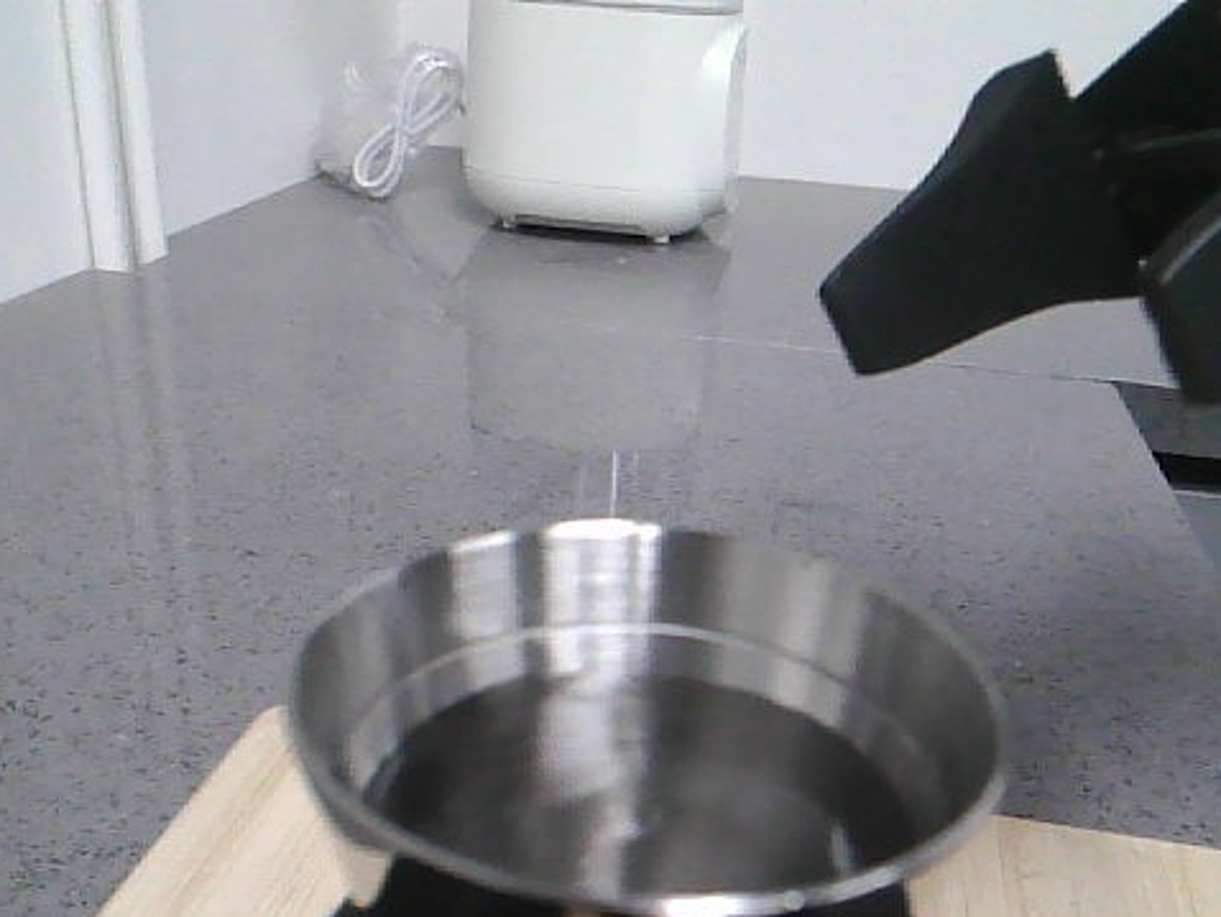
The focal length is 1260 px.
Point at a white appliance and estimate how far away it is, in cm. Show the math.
Position in the image: (601, 100)
Endpoints: (468, 120), (736, 120)
Span in the image = 736 - 468 = 268 px
Physical span ~ 20.3 cm
Distance from the camera = focal length * physical span / span in the image = 1260 * 20.3 / 268 = 95.4 cm
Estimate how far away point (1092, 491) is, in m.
0.578
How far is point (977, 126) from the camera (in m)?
0.259
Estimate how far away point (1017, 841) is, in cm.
31.5
